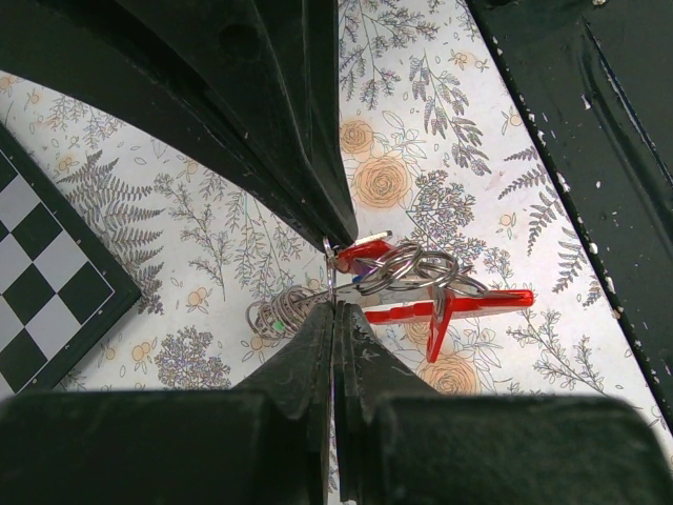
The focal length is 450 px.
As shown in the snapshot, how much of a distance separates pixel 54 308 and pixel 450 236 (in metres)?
0.299

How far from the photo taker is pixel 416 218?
0.317 metres

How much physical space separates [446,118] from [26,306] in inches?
13.70

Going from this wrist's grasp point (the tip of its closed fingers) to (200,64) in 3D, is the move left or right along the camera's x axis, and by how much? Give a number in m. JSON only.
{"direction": "left", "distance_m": 0.027}

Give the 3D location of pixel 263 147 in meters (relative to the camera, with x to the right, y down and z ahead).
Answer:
(-0.017, -0.025, 0.108)

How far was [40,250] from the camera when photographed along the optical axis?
1.173 ft

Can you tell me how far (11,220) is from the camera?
0.370m

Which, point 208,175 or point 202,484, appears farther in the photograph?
point 208,175

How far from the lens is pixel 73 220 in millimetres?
357

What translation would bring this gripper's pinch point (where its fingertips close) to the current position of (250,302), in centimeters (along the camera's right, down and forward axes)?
(-6.4, 1.6, 18.3)

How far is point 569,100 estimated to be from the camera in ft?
1.013

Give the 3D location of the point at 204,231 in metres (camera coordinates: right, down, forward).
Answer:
(-0.102, -0.016, 0.352)

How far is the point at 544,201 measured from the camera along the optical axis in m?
0.300

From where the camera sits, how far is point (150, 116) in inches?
3.81

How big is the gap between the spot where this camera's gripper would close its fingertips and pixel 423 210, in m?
0.185

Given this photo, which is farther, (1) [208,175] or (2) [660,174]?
(1) [208,175]

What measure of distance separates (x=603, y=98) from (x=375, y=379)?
1.016 ft

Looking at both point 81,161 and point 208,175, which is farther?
point 81,161

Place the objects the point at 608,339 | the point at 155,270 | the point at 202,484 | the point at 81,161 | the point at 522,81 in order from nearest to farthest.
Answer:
the point at 202,484, the point at 608,339, the point at 522,81, the point at 155,270, the point at 81,161

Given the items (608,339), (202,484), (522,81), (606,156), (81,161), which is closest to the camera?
(202,484)

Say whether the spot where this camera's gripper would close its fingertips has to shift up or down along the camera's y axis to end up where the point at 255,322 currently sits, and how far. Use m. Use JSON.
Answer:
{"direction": "down", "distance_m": 0.030}

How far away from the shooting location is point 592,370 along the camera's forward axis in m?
0.274

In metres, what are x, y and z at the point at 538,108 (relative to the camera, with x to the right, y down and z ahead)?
(0.142, -0.100, 0.313)

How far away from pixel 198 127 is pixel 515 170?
0.854 feet

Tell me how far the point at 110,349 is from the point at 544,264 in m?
0.322

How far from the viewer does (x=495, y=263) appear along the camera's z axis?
29.9 cm
